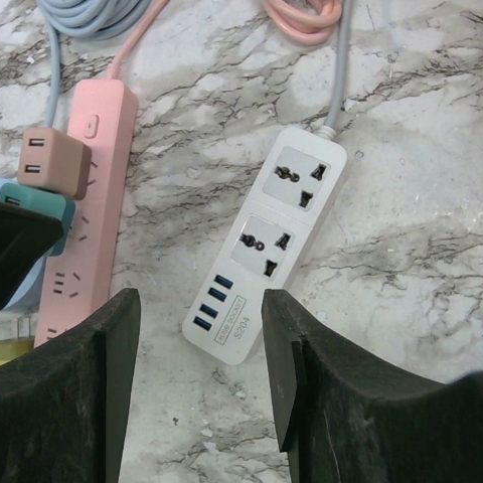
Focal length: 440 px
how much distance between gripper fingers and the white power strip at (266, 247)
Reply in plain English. The white power strip at (266, 247) lies roughly 5.5 inches from the fingertips.
